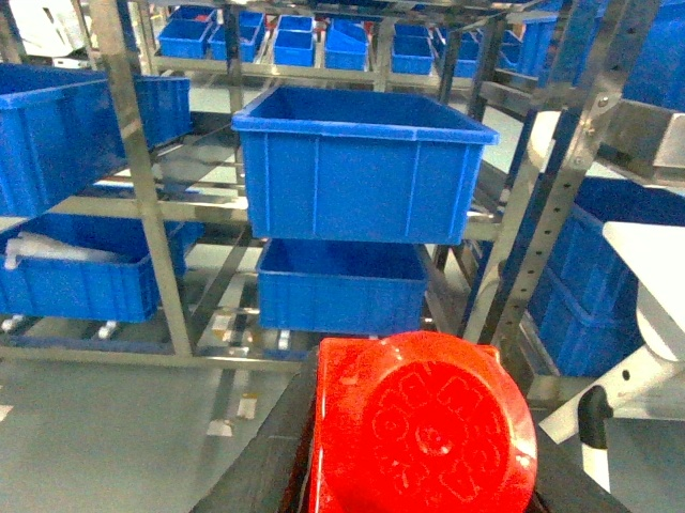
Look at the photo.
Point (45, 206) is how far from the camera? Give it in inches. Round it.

roughly 26 in

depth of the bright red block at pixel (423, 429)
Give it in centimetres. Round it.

roughly 6 cm

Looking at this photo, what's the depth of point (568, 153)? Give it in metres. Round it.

roughly 0.75 m

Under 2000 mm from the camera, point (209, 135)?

yes

